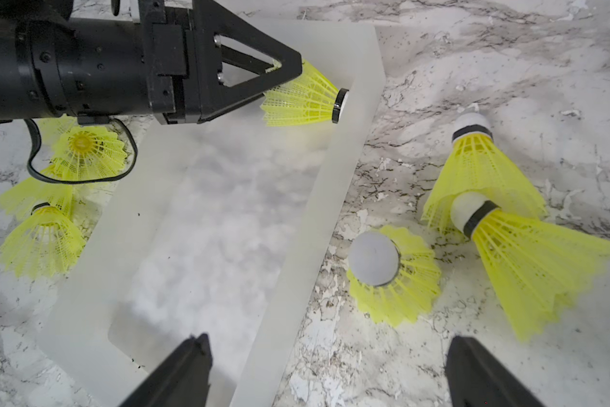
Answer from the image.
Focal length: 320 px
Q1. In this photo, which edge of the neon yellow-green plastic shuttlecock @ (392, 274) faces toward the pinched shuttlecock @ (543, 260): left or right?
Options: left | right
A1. right

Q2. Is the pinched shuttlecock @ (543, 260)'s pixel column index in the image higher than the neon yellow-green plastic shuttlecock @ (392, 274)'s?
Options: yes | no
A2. yes

